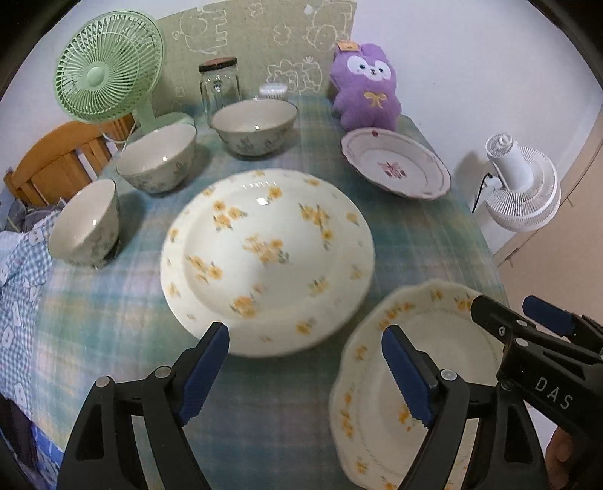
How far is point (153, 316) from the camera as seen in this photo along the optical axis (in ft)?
0.65

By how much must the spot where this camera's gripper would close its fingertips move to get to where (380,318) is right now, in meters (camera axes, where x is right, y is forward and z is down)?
(0.060, 0.040, 0.009)

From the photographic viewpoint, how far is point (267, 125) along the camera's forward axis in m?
0.32

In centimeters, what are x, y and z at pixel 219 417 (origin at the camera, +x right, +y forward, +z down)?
(-7.3, 15.9, 13.4)

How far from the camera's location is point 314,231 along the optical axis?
24.3 cm

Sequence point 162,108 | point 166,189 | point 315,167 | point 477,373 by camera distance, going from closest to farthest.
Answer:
point 477,373
point 166,189
point 315,167
point 162,108

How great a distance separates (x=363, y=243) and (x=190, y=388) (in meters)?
0.18

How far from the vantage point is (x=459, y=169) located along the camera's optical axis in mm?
613

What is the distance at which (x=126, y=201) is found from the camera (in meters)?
0.28

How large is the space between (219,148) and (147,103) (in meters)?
0.21

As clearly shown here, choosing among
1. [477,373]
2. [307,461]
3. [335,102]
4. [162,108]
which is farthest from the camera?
[162,108]

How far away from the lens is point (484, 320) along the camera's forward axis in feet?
0.36

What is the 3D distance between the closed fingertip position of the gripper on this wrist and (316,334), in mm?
44

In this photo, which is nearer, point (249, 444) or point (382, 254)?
point (249, 444)

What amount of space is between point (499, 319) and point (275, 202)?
0.785ft

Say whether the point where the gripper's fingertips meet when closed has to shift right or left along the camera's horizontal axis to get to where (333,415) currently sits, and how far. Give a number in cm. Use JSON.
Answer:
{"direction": "right", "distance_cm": 2.1}

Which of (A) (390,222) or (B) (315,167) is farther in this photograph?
(B) (315,167)

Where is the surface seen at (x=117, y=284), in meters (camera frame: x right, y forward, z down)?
(-0.224, 0.212, 0.026)

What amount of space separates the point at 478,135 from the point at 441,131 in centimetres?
14.2

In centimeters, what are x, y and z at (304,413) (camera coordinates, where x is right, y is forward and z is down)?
(0.0, 16.6, 12.7)

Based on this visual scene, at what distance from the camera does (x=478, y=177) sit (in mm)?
629

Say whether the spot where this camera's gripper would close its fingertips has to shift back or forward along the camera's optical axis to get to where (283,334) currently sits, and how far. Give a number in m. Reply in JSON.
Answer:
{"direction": "forward", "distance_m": 0.037}

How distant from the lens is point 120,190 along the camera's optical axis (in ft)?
0.96

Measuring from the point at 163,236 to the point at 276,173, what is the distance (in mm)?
158

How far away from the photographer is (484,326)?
0.11m

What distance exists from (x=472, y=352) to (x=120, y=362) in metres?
0.37

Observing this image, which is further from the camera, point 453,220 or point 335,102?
point 335,102
